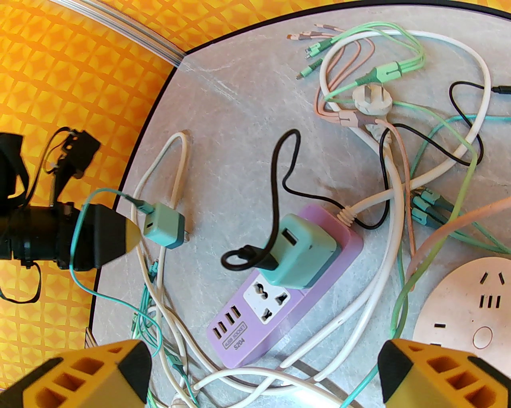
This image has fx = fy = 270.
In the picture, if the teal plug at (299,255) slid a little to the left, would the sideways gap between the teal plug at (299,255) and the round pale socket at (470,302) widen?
Yes.
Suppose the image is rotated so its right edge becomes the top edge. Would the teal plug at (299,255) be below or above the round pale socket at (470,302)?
Below.
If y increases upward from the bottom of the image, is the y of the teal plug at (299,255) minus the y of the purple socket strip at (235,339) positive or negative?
Positive.
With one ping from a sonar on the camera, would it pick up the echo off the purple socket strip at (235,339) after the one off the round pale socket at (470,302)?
Yes.
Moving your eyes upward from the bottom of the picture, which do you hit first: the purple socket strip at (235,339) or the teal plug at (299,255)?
The purple socket strip.
